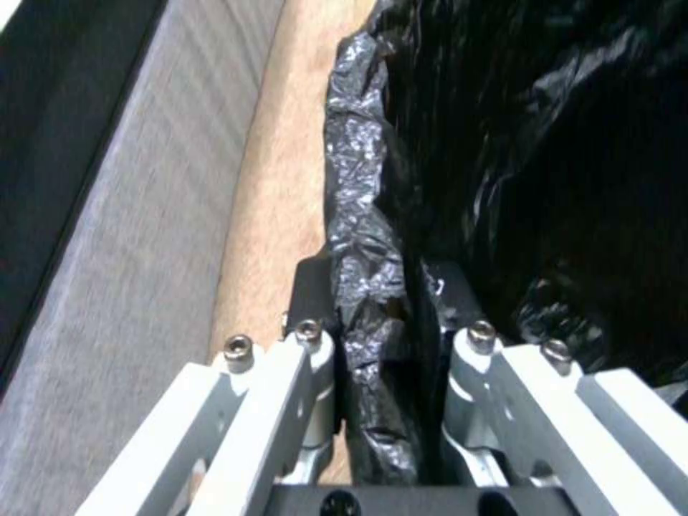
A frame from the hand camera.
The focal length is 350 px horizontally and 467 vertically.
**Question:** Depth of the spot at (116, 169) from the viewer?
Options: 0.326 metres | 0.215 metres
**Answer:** 0.326 metres

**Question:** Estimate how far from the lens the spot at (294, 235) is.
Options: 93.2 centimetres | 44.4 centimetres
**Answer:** 44.4 centimetres

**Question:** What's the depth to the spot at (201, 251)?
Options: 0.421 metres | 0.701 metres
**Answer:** 0.421 metres

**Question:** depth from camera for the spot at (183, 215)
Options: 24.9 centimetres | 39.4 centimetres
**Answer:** 39.4 centimetres

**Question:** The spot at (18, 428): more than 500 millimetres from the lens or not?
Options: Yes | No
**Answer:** No

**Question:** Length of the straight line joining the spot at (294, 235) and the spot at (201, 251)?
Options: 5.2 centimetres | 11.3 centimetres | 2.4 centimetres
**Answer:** 11.3 centimetres

